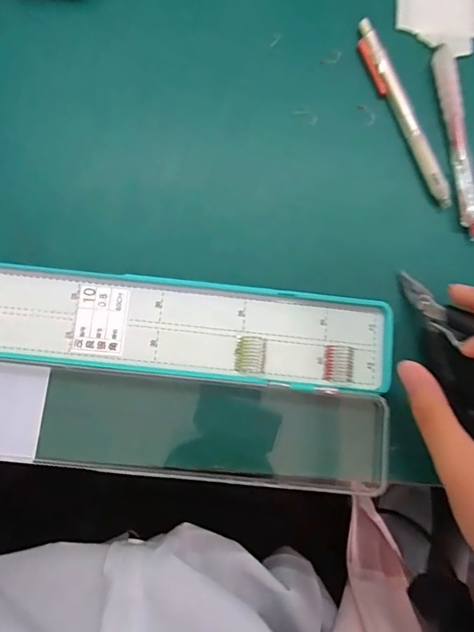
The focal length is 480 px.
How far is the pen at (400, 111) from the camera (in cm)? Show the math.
Edge pixels: (358, 23), (447, 207)
Physical size across the line of sight ≈ 13.6 cm
Size in pixels = √((447 - 358)² + (207 - 23)²) = 204 px
Depth = focal length × physical size / size in pixels = 480 × 13.6 / 204 = 32.0 cm
